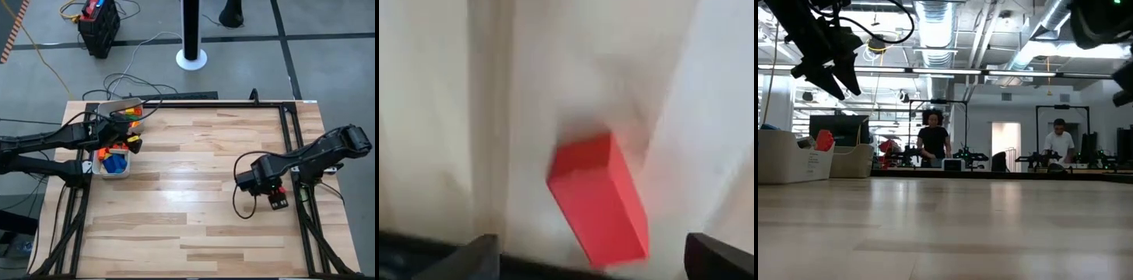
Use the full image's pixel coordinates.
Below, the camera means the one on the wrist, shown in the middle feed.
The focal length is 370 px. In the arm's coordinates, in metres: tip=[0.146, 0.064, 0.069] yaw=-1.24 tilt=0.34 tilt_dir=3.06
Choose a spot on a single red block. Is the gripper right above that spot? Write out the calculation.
Single red block: pixel (599, 199)
Where the gripper would land: (609, 121)
Gap right in the picture ≈ -0.001 m
Gap up in the picture ≈ -0.022 m
Picture right, in the arm's axes = (cos(yaw), sin(yaw)) = (cos(-1.24), sin(-1.24)) = (0.325, -0.946)
Picture up, in the arm's axes = (-sin(yaw), cos(yaw)) = (0.946, 0.325)
Move = gap right · picture right + gap up · picture up = -0.001 · (0.325, -0.946) + (-0.022) · (0.946, 0.325) = (-0.021, -0.006) m
Target = tip + move = (0.146, 0.064) + (-0.021, -0.006) = (0.125, 0.058) m
Distance to move = √((-0.021)² + (-0.006)²) = 0.022 m
Lined up (within 0.02 m)? 0.022 ≥ 0.02, so no
